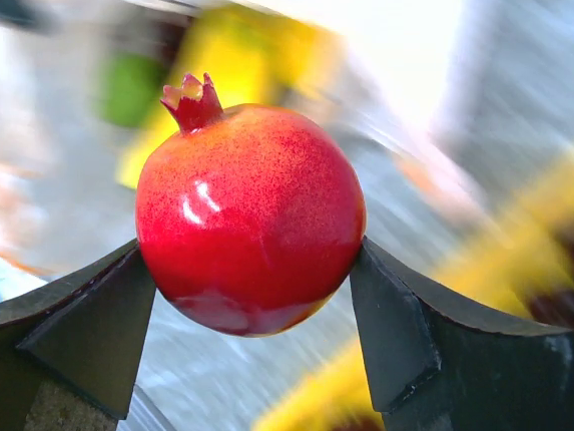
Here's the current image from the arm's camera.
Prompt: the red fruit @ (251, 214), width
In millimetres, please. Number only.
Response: 69

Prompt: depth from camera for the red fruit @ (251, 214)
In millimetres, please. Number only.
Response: 101

